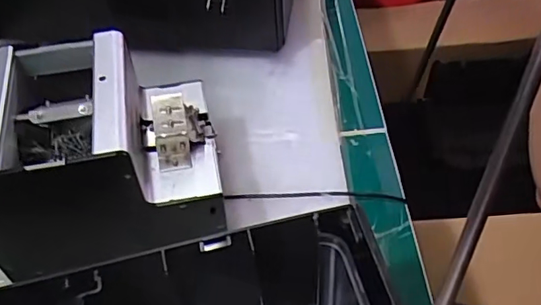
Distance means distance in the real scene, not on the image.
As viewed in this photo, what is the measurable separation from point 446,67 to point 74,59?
84.2 centimetres

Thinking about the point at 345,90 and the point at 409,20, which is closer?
the point at 345,90

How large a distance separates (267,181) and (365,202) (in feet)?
0.29

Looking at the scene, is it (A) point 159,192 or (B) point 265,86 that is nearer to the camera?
(A) point 159,192

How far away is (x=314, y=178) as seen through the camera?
0.48 metres

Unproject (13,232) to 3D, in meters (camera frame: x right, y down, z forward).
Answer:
(-0.184, 0.057, 0.374)

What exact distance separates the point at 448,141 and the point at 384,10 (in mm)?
314

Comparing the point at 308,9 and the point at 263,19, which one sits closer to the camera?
the point at 263,19

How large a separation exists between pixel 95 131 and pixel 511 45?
938 mm

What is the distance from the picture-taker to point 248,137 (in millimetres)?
516

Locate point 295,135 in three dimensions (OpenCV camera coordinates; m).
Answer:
(0.024, -0.017, 0.517)

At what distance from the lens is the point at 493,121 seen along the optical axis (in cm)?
112.8

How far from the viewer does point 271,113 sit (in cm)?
53.3

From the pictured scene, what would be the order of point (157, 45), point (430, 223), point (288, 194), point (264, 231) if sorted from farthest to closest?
1. point (430, 223)
2. point (157, 45)
3. point (288, 194)
4. point (264, 231)

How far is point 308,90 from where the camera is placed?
0.55 meters

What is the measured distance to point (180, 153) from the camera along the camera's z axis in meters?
0.41

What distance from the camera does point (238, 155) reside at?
0.50m

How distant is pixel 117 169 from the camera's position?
0.34 metres

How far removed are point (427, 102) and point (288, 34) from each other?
2.023ft

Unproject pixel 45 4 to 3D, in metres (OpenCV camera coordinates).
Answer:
(-0.235, -0.155, 0.547)

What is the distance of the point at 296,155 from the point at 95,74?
20.4cm

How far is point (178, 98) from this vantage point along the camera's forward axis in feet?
1.39

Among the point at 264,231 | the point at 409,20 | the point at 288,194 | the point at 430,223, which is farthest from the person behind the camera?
the point at 409,20
